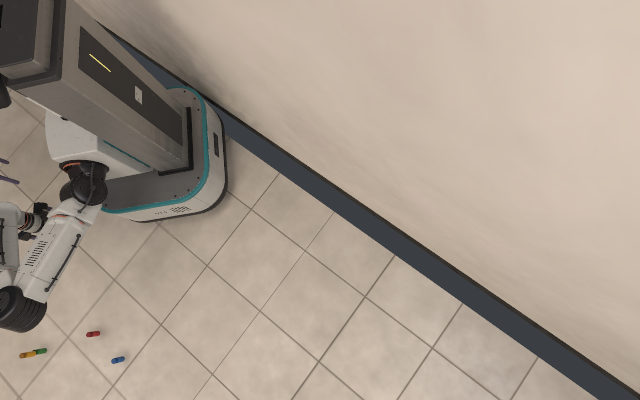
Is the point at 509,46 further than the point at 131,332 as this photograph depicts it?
No

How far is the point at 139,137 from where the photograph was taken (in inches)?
44.70

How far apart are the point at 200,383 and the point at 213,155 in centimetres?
89.5

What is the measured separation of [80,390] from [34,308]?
2.446 ft

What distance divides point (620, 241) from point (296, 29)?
0.543 metres

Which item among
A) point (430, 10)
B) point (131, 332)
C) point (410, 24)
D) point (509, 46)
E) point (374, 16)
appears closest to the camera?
point (509, 46)

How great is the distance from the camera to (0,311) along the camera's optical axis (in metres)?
0.950

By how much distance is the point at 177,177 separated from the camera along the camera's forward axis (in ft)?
4.630

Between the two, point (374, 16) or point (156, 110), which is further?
point (156, 110)

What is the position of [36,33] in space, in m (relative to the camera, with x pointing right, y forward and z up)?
(-0.612, 0.809, 0.359)

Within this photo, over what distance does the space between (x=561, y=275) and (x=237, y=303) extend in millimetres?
1159

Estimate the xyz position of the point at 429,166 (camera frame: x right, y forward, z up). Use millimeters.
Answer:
(204, 699, 63)

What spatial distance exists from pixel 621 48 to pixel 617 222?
0.909ft

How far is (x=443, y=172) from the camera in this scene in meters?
0.681

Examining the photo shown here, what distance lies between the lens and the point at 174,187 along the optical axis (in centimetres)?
140.3

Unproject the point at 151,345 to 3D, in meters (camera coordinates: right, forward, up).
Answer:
(-0.688, 1.531, -0.594)

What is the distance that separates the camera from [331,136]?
0.948m

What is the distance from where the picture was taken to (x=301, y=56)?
25.58 inches

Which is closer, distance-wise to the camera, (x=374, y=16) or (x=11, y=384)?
(x=374, y=16)

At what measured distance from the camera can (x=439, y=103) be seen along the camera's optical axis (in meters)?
0.493

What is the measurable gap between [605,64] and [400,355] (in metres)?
1.287

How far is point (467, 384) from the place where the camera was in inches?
52.24

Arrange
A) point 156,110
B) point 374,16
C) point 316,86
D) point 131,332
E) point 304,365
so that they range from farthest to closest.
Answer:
point 131,332, point 304,365, point 156,110, point 316,86, point 374,16
